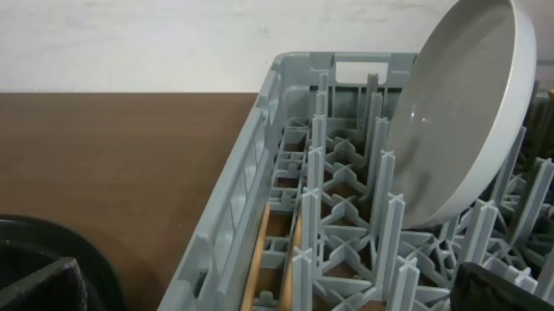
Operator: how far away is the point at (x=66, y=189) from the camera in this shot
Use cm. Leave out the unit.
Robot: 42.4
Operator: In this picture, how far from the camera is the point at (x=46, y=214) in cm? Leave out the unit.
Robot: 38.7
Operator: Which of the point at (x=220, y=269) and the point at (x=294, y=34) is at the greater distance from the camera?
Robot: point at (x=294, y=34)
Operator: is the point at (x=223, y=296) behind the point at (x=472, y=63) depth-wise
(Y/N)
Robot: N
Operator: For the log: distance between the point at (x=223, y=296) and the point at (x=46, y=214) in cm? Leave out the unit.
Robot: 25.4
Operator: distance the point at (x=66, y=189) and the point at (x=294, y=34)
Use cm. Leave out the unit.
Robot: 37.2
